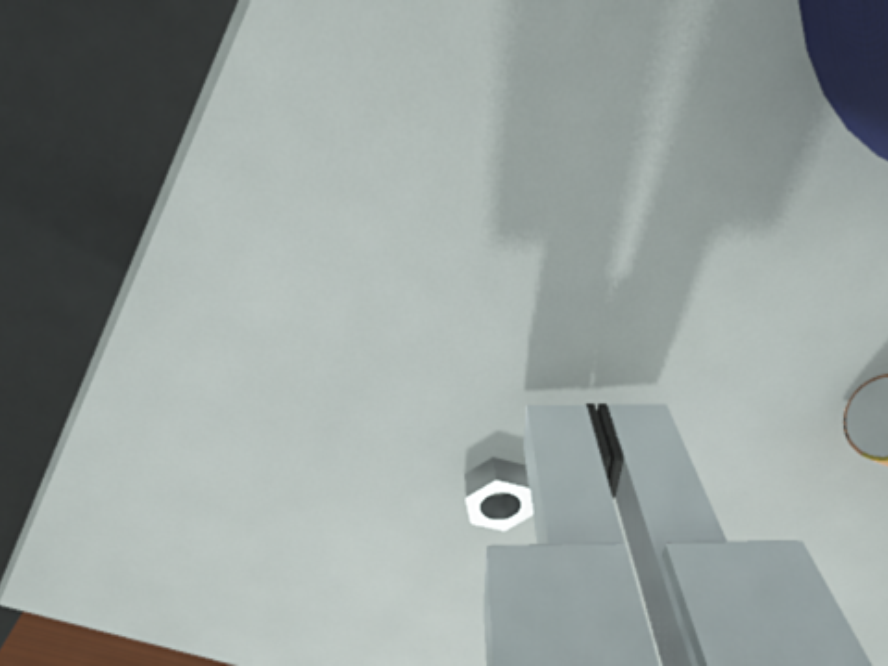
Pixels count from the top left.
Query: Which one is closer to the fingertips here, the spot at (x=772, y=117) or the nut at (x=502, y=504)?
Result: The nut at (x=502, y=504).
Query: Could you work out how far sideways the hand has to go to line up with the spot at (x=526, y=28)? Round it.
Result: 2 cm left.
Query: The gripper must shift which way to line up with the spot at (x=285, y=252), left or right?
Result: Left.
